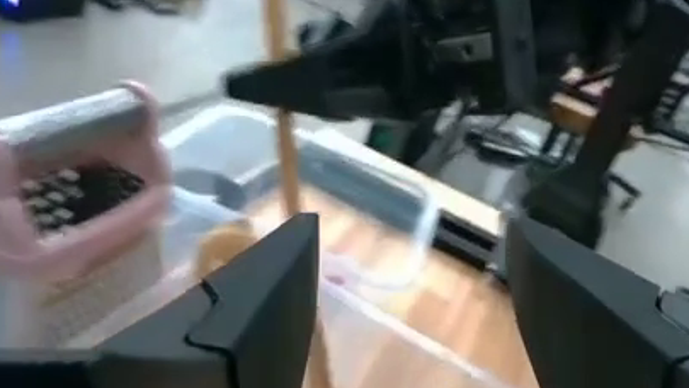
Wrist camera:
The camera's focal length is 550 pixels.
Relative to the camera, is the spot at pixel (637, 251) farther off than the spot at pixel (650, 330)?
yes
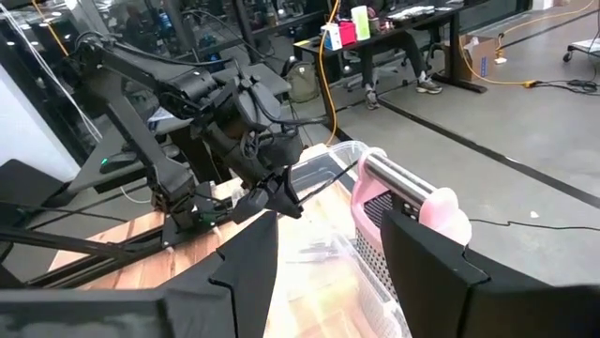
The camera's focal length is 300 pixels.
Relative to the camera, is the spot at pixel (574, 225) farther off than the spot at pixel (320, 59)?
no
